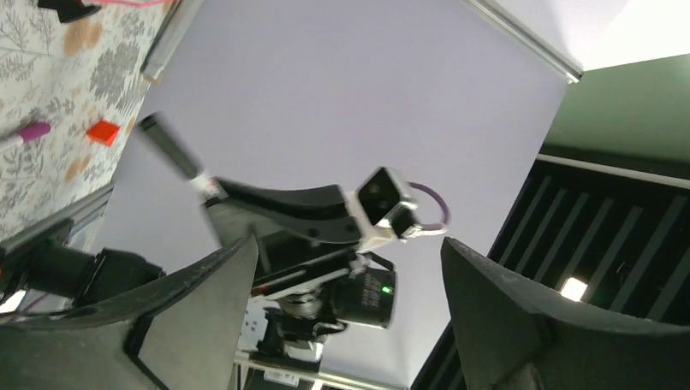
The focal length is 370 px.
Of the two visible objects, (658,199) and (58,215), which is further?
(658,199)

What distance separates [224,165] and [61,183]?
0.355 meters

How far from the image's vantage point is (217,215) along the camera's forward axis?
22.7 centimetres

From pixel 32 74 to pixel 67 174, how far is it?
21.7 centimetres

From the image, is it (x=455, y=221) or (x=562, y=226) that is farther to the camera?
(x=562, y=226)

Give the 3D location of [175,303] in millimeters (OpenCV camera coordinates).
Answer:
(-38, 24, 83)

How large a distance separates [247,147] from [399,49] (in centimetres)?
41.8

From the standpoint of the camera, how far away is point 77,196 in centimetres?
57.1

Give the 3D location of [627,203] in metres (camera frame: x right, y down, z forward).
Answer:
(1.348, 0.043, 1.719)

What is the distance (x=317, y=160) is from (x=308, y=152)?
2.8 cm

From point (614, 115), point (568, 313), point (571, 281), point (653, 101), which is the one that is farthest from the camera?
point (571, 281)

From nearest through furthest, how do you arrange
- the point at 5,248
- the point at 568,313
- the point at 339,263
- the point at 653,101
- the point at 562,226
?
the point at 568,313, the point at 339,263, the point at 5,248, the point at 653,101, the point at 562,226

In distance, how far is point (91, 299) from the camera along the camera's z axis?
473 millimetres

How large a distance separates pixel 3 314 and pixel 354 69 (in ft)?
2.406

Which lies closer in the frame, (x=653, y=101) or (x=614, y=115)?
(x=653, y=101)

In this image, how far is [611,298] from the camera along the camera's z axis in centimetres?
164.3

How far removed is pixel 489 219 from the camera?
40.88 inches

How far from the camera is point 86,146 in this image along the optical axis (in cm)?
51.7

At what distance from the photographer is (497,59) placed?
0.927m

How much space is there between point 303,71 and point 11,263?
1.977 feet

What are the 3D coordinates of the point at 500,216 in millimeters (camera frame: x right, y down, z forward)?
(445, 62, 1045)

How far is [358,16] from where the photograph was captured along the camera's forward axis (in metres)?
0.819

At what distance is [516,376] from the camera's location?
0.078 m
